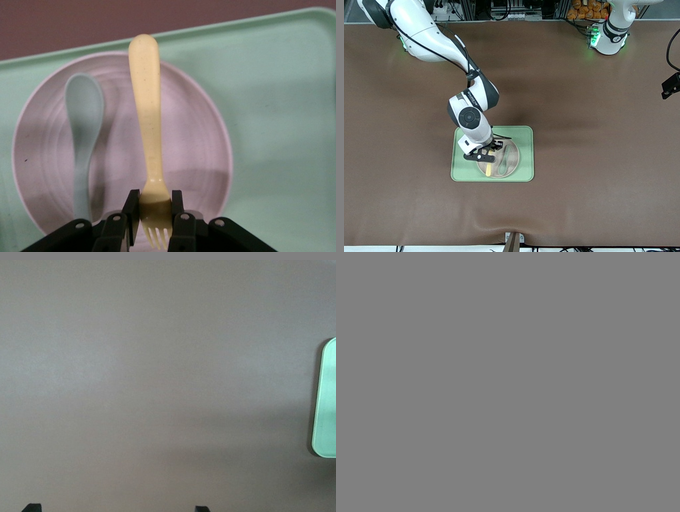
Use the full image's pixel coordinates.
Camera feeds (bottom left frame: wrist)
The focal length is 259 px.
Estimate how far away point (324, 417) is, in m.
0.573
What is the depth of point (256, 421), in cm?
58.3
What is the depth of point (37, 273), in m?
0.559
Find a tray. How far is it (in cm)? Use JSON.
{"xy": [329, 403], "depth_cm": 56.9}
